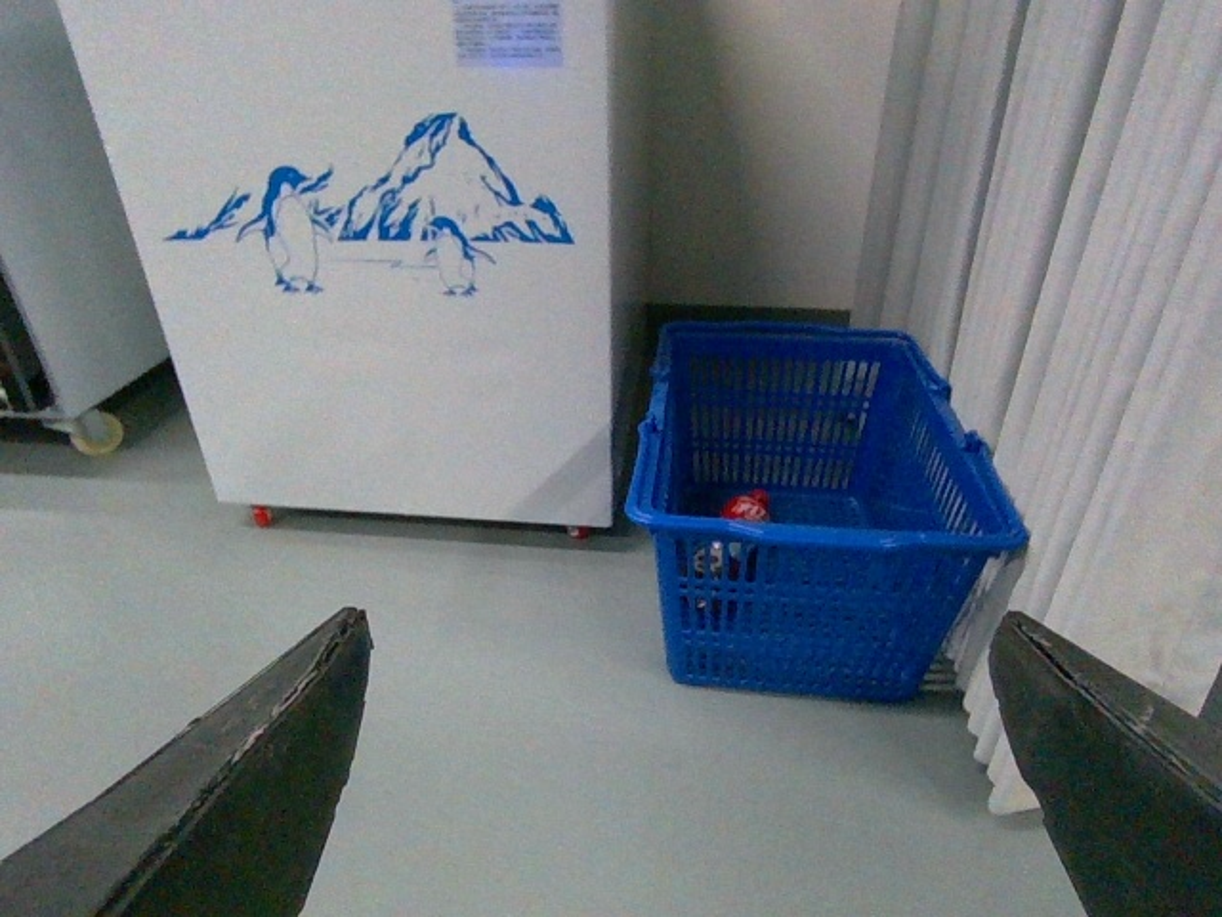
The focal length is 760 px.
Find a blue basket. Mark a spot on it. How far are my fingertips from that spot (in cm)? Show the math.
Where the fingertips would meet: at (671, 638), depth ≈ 10.0 cm
Blue basket: at (821, 593), depth ≈ 71.7 cm
Forward = object depth − fingertip depth = 71.7 − 10.0 = 61.7 cm
Right of the fingertips ≈ 19.0 cm
Down from the fingertips ≈ 9.6 cm
Straight-line distance = √(forward² + right² + down²) = √(61.7² + 19.0² + 9.6²) = 65.3 cm
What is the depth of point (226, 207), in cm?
78.7
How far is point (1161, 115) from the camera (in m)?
0.466
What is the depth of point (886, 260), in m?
1.078
